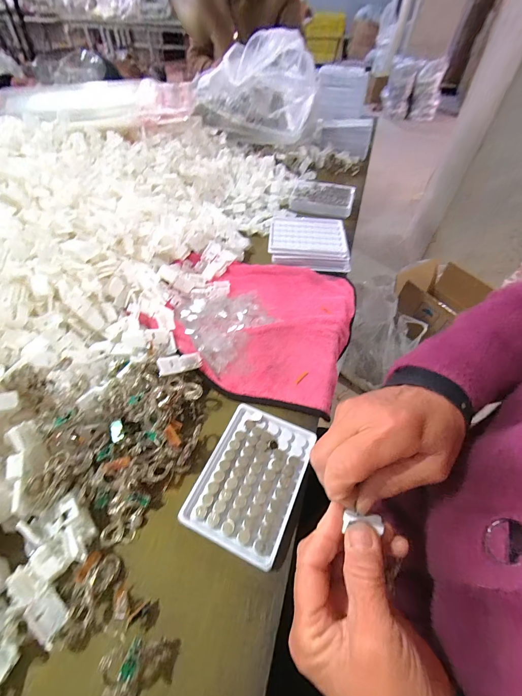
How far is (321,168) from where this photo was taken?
789mm

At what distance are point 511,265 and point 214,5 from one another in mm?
1642

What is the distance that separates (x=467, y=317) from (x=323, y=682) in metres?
0.31

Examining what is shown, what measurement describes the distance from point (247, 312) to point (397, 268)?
1.54 meters

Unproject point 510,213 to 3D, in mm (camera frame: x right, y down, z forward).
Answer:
(1080, -581, 1277)

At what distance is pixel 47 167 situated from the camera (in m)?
0.44

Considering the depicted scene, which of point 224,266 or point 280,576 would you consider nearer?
point 280,576

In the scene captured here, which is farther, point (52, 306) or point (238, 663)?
point (52, 306)

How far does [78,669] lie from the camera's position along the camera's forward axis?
0.22 meters

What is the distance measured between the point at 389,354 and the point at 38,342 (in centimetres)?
106.1

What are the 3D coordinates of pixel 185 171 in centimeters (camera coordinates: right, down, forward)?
(-14.6, -33.9, 56.7)

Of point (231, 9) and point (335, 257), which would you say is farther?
point (231, 9)

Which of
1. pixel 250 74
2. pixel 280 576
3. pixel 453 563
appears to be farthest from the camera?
pixel 250 74

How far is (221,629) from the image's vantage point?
0.23 metres

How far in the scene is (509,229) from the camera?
4.373ft

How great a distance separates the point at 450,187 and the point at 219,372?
1.95 meters

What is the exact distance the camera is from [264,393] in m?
0.36

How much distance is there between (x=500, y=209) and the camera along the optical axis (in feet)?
4.16

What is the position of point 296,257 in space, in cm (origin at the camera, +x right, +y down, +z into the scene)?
(6.1, -15.3, 49.9)

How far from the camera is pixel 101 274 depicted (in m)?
0.39

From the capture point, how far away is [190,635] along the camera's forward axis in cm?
23.5

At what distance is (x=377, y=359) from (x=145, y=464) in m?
1.00

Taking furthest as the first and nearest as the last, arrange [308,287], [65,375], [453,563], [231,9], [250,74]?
[231,9], [250,74], [308,287], [65,375], [453,563]
